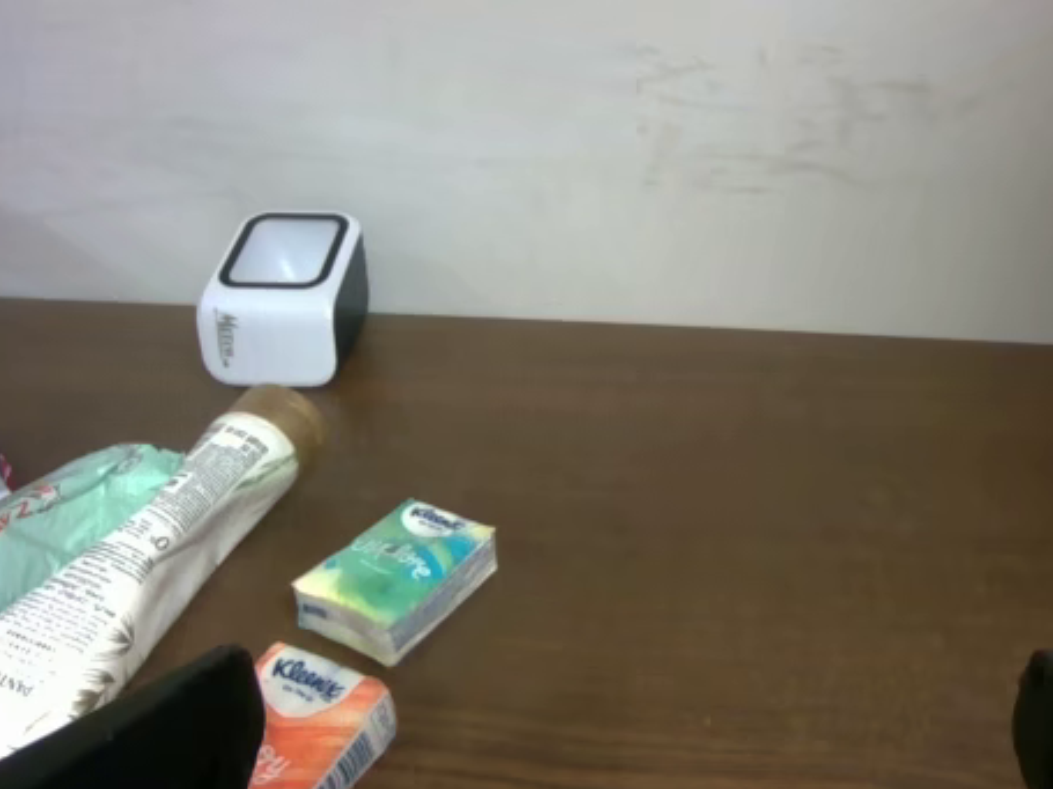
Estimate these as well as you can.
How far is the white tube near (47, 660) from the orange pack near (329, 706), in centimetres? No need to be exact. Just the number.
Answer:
10
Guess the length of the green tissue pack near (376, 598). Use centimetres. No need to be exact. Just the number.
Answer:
7
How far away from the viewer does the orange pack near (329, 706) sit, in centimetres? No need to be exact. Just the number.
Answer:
26
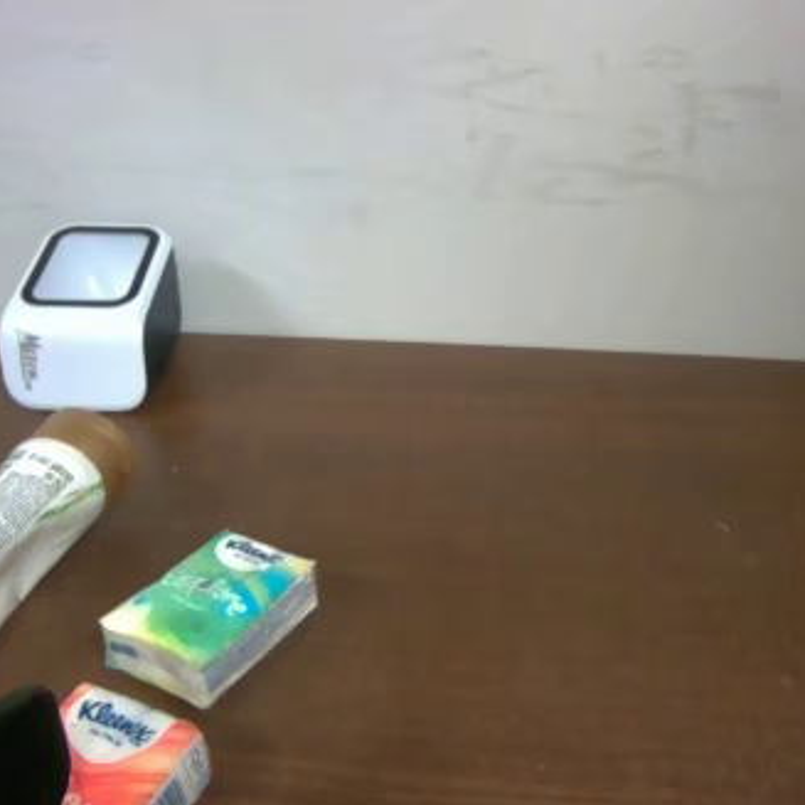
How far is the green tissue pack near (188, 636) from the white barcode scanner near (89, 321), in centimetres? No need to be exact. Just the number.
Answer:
27
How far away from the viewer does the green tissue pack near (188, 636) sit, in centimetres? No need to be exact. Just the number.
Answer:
30
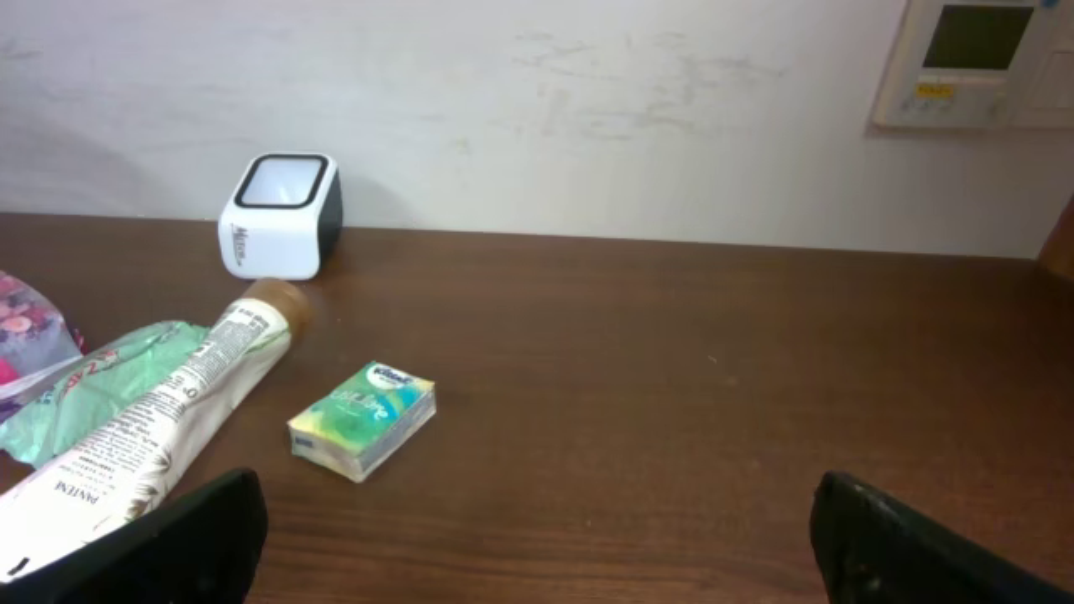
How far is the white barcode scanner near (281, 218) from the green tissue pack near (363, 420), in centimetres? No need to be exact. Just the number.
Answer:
26
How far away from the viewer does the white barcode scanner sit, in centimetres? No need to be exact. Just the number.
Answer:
49
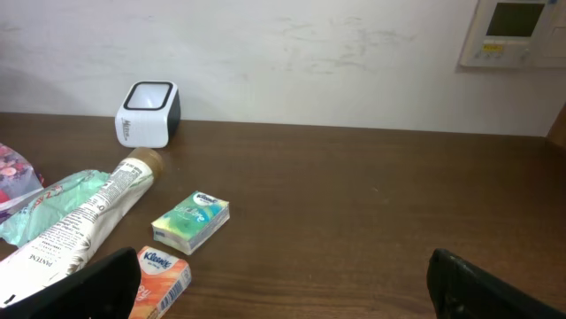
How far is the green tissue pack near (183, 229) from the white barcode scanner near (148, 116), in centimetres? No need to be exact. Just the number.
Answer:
27
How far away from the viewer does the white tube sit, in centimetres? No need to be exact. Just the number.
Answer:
27
